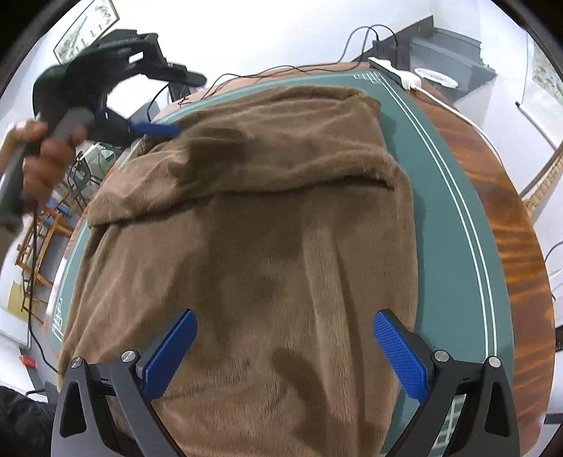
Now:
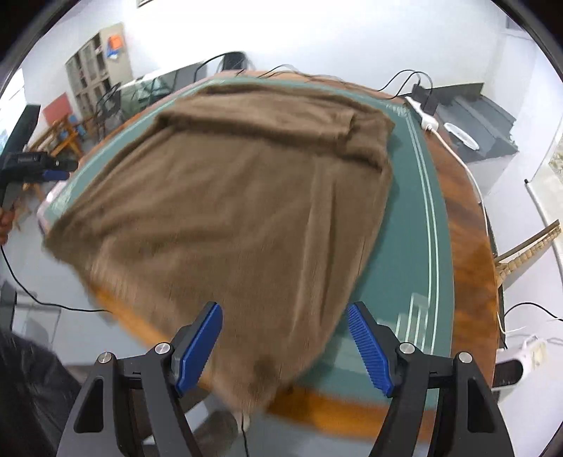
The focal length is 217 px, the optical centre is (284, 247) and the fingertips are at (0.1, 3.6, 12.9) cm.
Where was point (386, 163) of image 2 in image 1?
[397, 174]
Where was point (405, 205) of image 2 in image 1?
[436, 220]
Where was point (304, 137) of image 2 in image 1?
[276, 178]
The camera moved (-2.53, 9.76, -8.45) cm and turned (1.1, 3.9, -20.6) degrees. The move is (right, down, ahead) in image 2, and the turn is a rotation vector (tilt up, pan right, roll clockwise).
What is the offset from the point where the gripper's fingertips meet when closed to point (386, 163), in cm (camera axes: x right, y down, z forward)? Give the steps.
Same point in image 1: (397, 174)
Lens distortion: too large to triangulate
Estimated depth ≈ 26.7 cm
Right of the camera ≈ 14.4 cm
Down from the camera ≈ -12.0 cm
From the fingertips = (right, down, depth) − fingertips = (14.4, -12.0, 26.7) − (0.1, 3.6, 12.9) = (14.3, -15.6, 13.8) cm
Is that point where the fingertips would close? no
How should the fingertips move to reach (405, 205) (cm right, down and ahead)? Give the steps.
Same point in image 1: (436, 220)
Lens distortion: too large to triangulate
Estimated depth ≈ 26.5 cm
Right of the camera ≈ 16.8 cm
Down from the camera ≈ -5.9 cm
From the fingertips = (right, down, depth) − fingertips = (16.8, -5.9, 26.5) − (0.1, 3.6, 12.9) = (16.7, -9.5, 13.6) cm
Is that point where the fingertips would close? no
